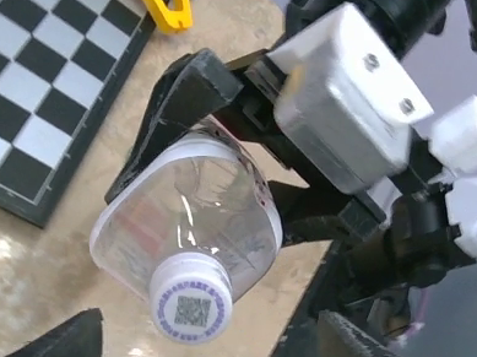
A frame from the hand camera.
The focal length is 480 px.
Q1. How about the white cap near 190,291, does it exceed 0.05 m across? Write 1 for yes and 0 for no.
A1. 0

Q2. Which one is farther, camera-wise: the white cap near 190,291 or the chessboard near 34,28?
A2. chessboard

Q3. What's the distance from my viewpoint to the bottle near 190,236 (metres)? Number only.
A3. 0.201

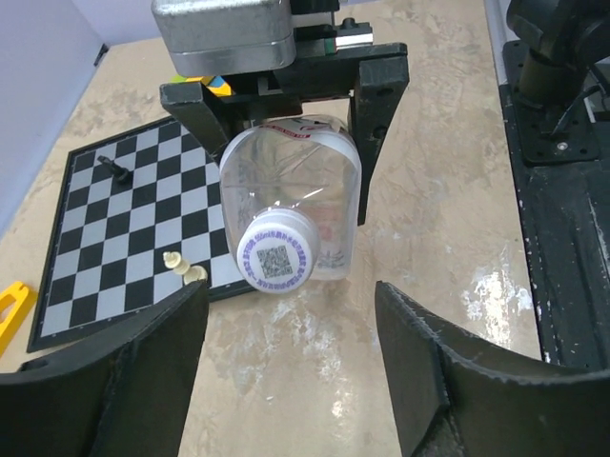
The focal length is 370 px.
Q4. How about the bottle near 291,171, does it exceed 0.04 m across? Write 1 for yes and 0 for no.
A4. 1

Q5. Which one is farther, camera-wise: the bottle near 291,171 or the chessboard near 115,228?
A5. chessboard

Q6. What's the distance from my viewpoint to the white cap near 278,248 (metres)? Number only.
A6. 0.134

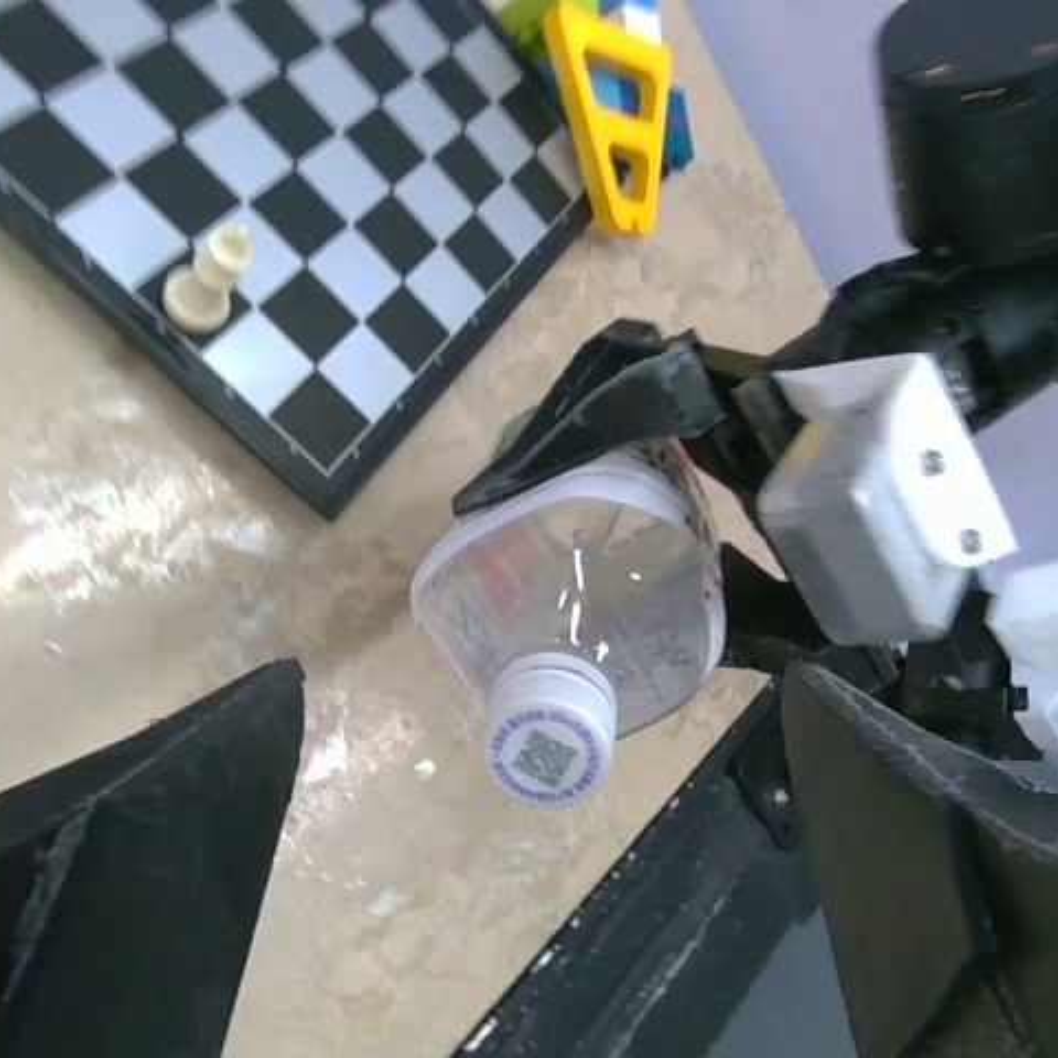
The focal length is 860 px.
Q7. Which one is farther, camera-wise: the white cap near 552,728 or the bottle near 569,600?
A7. bottle

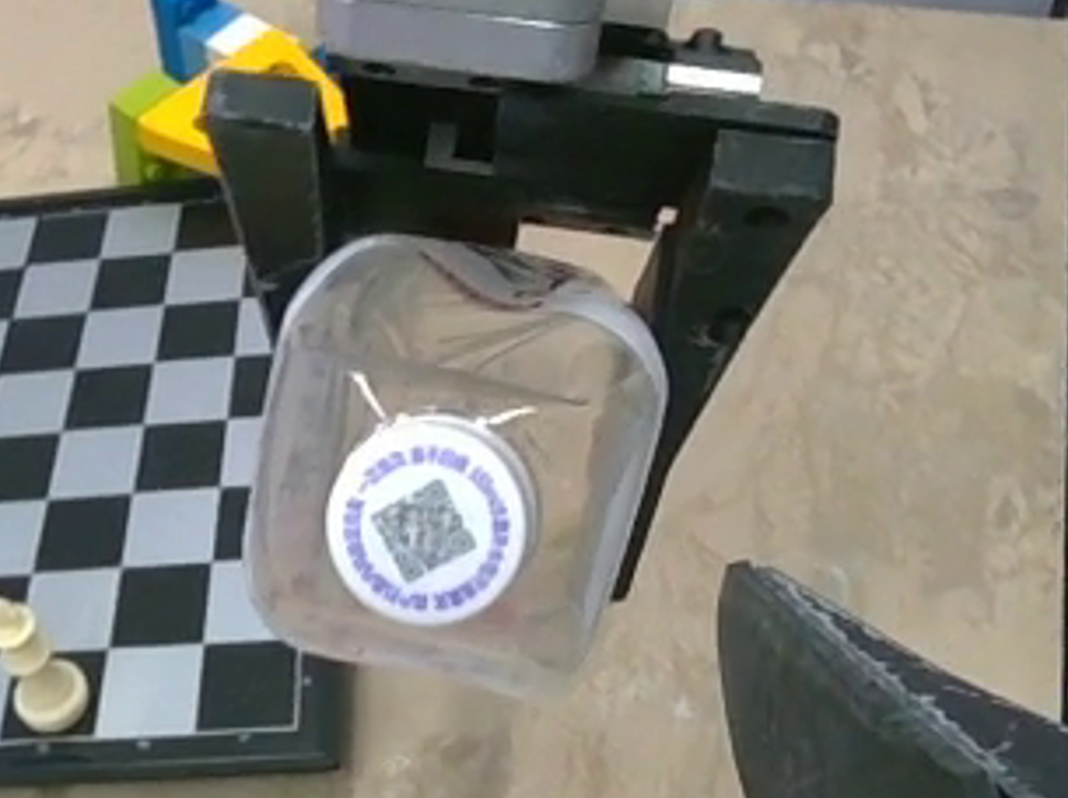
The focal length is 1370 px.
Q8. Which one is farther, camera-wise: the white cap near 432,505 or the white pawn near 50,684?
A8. white pawn

